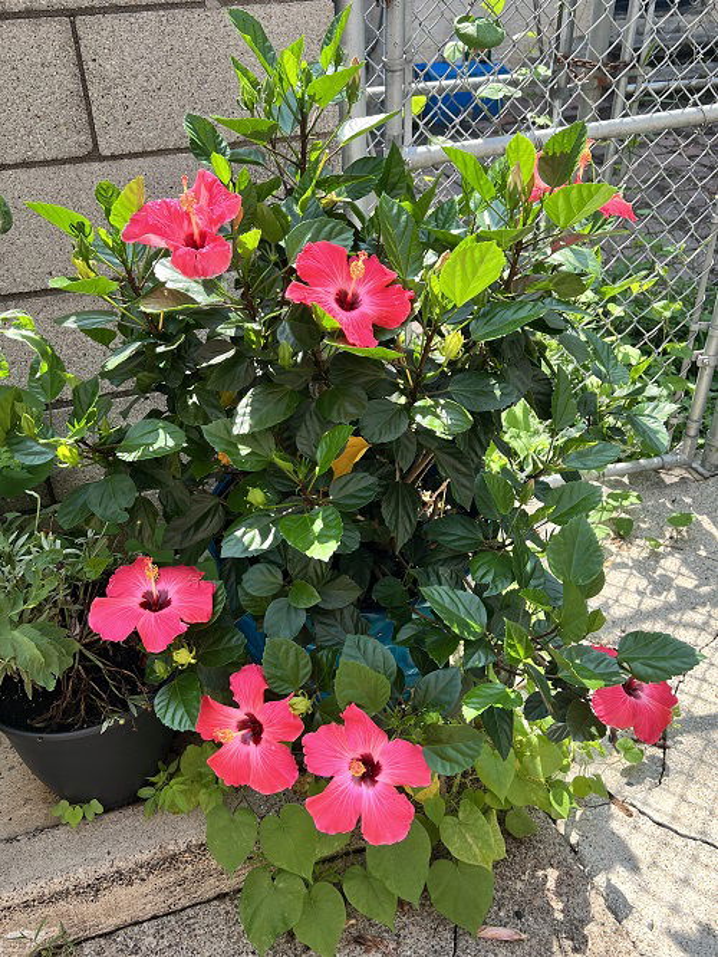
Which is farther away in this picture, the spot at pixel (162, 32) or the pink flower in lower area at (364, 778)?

spot at pixel (162, 32)

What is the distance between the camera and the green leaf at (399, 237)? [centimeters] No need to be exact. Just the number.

144

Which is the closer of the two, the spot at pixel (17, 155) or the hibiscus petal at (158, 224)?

hibiscus petal at (158, 224)

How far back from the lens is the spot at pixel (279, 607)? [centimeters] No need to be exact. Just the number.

154

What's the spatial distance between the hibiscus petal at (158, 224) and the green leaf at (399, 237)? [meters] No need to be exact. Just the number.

0.25

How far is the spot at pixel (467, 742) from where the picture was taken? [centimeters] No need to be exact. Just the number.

148

